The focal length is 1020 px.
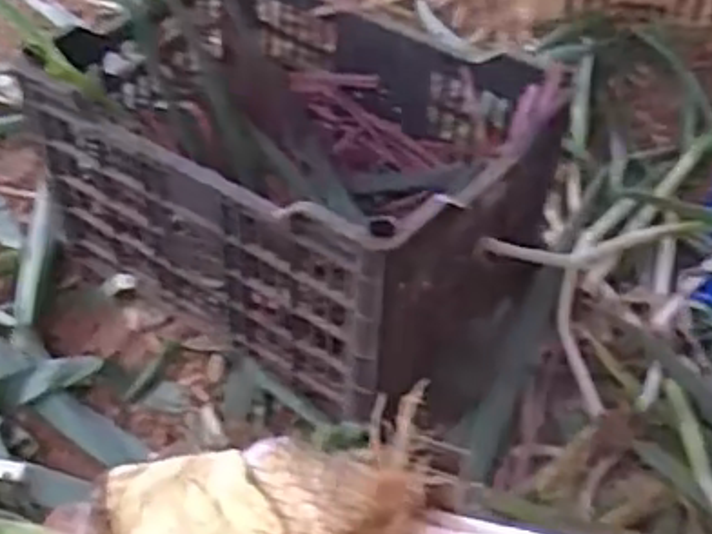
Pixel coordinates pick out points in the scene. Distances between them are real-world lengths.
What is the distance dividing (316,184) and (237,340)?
0.761ft

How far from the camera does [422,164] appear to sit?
3.767 ft

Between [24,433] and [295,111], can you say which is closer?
[24,433]

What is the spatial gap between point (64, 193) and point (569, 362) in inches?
22.49

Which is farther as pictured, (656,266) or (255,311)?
(656,266)

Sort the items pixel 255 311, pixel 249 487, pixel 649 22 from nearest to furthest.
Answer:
pixel 249 487 < pixel 255 311 < pixel 649 22

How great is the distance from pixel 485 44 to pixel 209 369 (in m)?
0.746

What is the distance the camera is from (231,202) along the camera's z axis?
0.914 metres

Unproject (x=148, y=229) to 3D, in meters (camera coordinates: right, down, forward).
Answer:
(-0.215, -0.038, 1.047)

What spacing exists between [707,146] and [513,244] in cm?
43.7

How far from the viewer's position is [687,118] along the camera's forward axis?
1.390 meters

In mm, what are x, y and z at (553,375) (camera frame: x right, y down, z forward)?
(202, 111, 1050)

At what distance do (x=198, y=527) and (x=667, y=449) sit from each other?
0.448 meters

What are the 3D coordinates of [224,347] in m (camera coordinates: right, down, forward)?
(-0.136, 0.083, 1.046)

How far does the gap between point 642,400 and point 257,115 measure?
0.551m

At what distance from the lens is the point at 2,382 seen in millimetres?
1003

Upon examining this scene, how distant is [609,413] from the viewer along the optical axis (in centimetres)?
101.2

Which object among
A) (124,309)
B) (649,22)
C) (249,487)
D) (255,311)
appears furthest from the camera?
(649,22)

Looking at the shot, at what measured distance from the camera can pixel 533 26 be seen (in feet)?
4.927

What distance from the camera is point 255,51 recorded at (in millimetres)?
1203

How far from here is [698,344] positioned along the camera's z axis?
41.82 inches

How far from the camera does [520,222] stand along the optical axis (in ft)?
3.400
